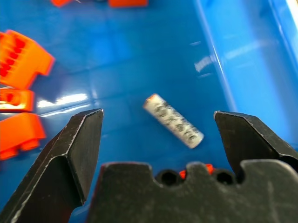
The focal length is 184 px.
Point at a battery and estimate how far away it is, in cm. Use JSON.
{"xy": [173, 120], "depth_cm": 14.5}
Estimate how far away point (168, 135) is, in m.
0.153
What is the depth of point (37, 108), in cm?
14.5
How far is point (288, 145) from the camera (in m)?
0.064
